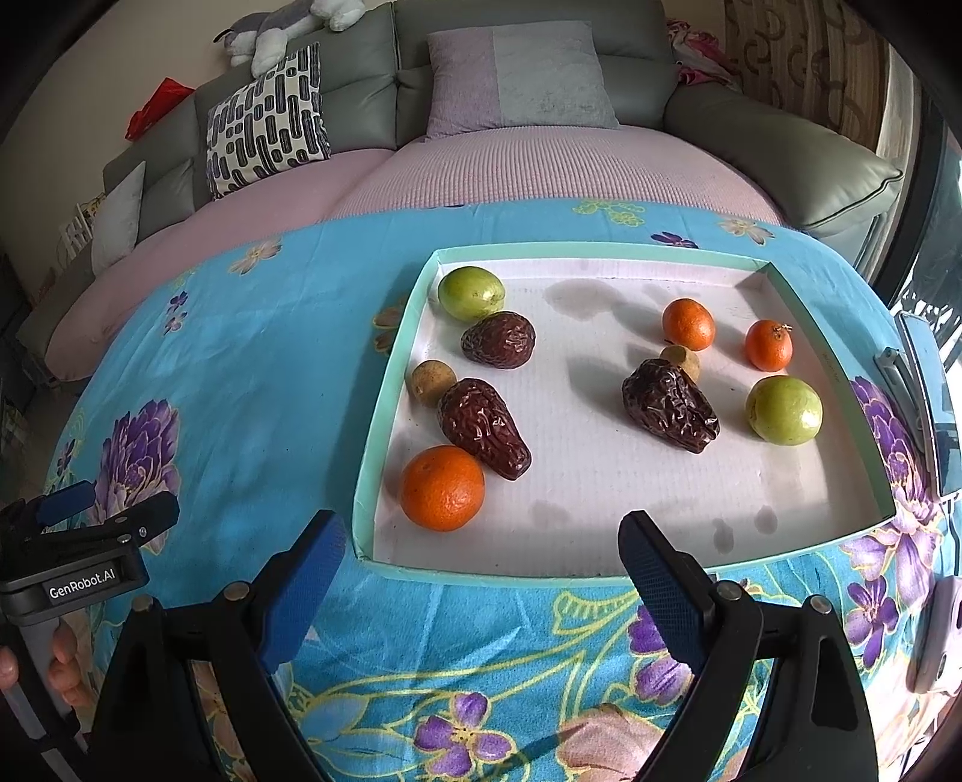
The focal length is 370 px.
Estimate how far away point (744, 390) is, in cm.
18.9
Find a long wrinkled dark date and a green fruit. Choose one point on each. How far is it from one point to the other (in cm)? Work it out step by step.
Long wrinkled dark date: pixel (475, 421), depth ≈ 17.2 cm
Green fruit: pixel (783, 408), depth ≈ 14.2 cm
Difference across the image ≈ 15.8 cm
Depth difference = 17.2 − 14.2 = 3.0 cm
Straight-line distance = √(difference across the image² + depth difference²) = √(15.8² + 3.0²) = 16.1 cm
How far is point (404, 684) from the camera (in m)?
0.127
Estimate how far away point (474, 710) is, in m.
0.118
